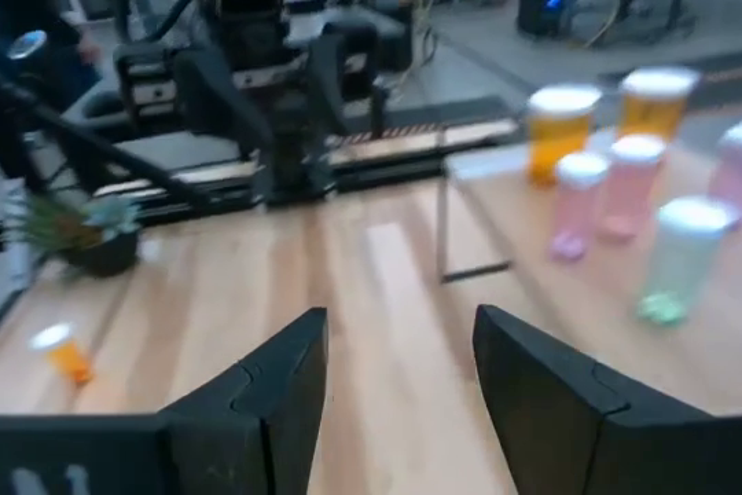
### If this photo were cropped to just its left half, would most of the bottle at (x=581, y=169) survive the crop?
No

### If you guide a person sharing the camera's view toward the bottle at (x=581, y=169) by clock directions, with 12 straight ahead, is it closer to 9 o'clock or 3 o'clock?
3 o'clock

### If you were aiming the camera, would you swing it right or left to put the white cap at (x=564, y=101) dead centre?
Right

